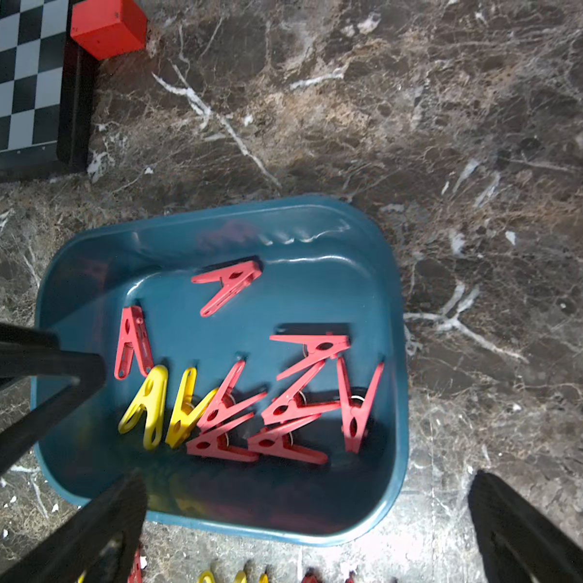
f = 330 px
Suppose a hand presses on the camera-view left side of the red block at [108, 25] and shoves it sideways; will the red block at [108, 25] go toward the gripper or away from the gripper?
toward the gripper
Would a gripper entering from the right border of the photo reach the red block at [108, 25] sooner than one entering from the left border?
no
